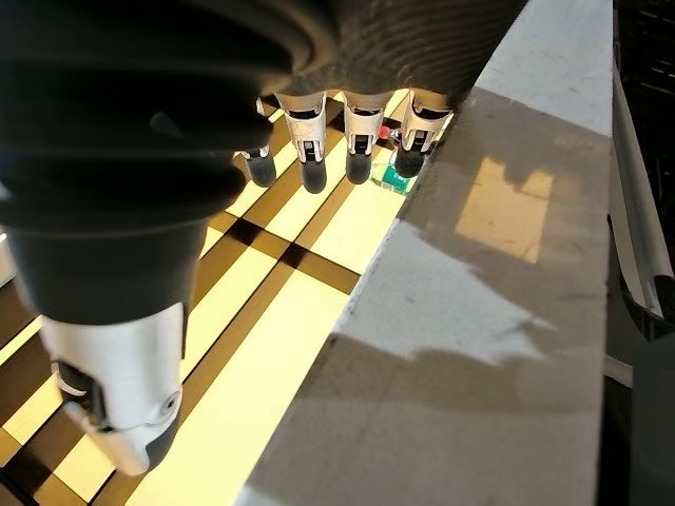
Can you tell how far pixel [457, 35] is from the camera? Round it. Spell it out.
Eight centimetres.
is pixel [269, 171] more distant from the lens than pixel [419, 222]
Yes.
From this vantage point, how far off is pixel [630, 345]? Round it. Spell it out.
Nine centimetres.
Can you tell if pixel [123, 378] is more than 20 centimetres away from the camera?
No.
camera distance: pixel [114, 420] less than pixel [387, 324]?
No.
